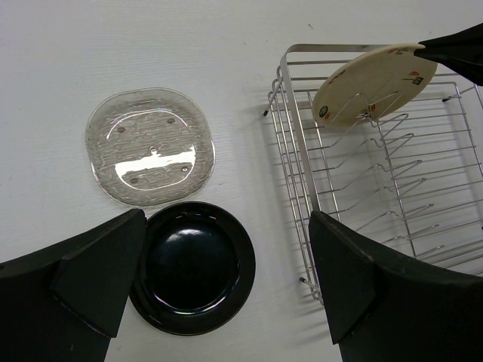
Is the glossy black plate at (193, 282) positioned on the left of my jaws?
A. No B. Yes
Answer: B. Yes
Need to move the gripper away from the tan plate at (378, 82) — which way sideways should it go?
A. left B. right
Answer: A. left
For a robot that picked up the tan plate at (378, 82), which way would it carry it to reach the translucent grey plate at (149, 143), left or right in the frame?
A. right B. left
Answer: B. left
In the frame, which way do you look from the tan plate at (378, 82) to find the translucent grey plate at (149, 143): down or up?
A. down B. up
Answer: A. down
